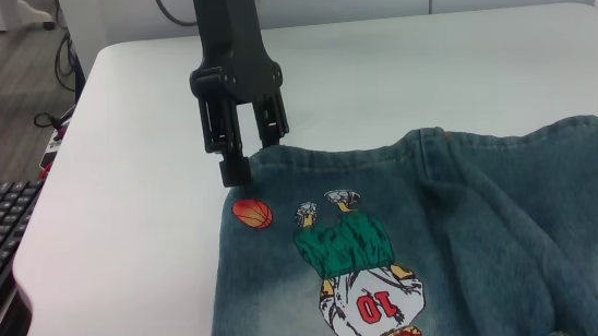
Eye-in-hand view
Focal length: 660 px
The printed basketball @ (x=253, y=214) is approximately 2.5 centimetres in width.
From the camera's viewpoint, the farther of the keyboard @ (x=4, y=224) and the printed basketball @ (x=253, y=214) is the keyboard.
